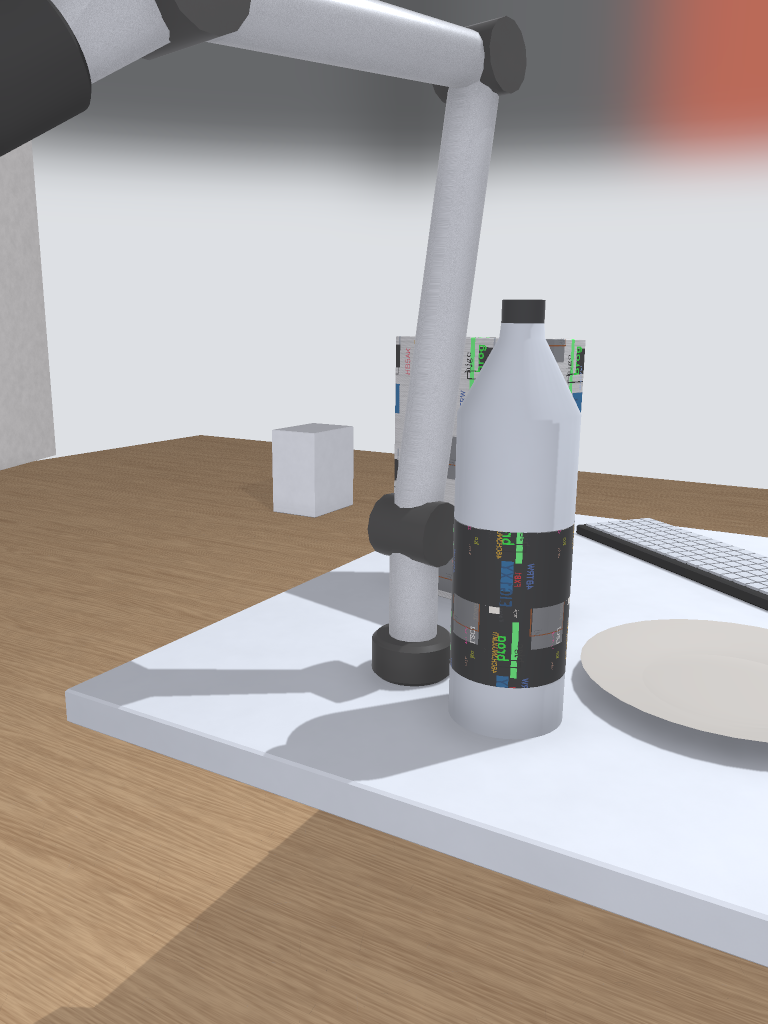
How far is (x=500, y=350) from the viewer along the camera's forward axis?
56.9 centimetres

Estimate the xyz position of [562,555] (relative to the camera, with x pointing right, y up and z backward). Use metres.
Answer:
(0.126, -0.031, -0.580)

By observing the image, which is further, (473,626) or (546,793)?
(473,626)

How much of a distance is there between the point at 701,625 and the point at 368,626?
0.320m

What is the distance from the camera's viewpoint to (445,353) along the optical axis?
2.153 feet

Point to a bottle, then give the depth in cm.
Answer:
(513, 535), 56.5 cm

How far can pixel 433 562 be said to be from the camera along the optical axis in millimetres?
665

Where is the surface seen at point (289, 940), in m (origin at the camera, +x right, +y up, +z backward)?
(-0.147, -0.667, -1.281)

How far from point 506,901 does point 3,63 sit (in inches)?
54.26

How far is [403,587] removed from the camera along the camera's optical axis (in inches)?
26.76

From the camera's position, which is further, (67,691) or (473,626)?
(67,691)

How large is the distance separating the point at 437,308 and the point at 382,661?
11.50 inches

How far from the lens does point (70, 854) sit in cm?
148.3

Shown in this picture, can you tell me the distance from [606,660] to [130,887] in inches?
41.72

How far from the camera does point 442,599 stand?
35.58 inches

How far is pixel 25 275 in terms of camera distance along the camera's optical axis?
549.1 centimetres

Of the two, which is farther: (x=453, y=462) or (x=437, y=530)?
(x=453, y=462)

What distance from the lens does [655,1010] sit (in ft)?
3.794
